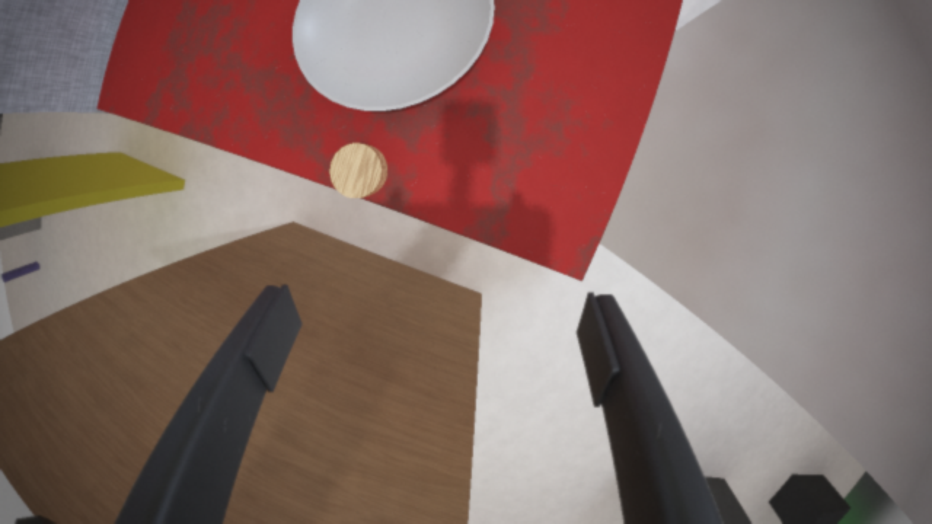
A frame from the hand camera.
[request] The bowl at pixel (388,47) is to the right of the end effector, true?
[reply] No.
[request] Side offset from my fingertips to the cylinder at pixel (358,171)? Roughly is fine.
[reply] 9 centimeters to the left.
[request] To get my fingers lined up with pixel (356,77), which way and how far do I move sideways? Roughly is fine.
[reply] Approximately 10 centimeters to the left.
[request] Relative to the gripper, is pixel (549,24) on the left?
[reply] No.
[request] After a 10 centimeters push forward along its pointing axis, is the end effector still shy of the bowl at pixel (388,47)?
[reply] Yes.
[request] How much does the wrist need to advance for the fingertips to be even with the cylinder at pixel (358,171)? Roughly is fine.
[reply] Still 22 centimeters.
